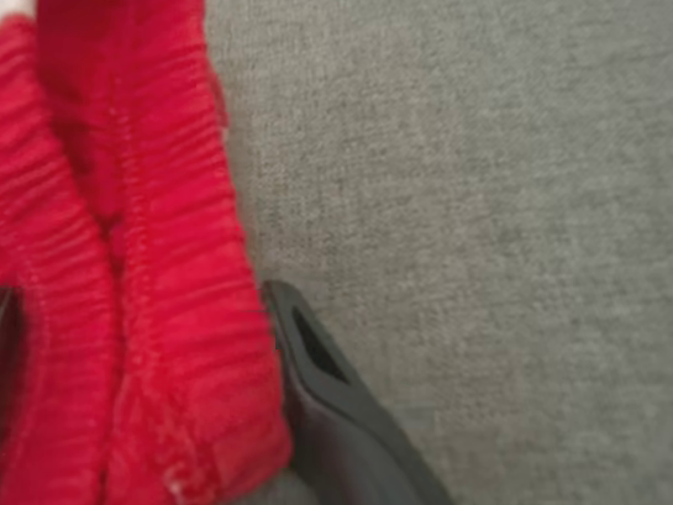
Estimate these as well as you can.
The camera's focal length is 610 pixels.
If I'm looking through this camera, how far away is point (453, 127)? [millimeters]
102 millimeters
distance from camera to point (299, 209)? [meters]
0.097 meters
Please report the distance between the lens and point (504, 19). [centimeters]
11.7 centimeters
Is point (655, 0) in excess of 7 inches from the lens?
no
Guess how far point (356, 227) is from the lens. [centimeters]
9.4 centimeters
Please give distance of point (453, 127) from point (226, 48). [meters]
0.049 meters
